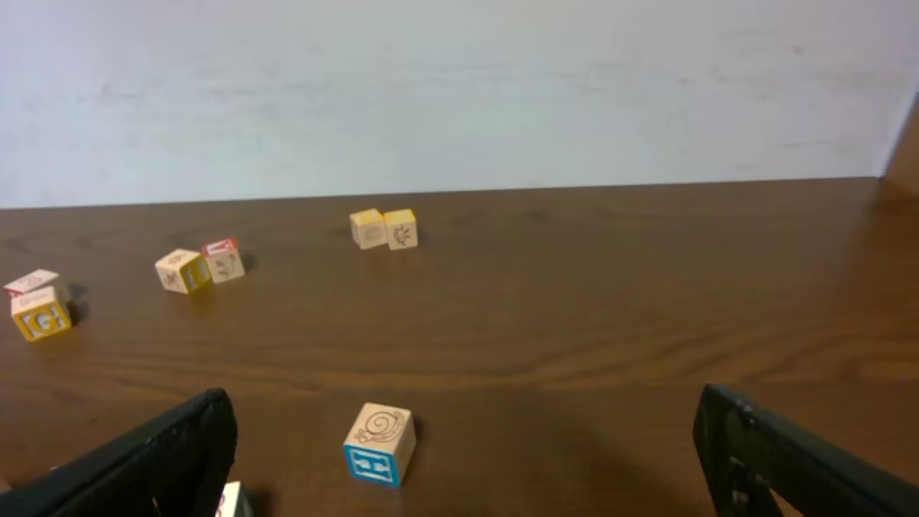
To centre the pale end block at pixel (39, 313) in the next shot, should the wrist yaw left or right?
Left

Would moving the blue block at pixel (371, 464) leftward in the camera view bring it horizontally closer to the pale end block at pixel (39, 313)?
Yes

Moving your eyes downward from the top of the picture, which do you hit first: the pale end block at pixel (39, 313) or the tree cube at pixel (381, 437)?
The pale end block

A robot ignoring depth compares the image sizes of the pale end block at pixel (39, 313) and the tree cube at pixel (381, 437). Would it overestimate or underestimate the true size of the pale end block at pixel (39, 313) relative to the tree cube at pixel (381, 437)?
Underestimate

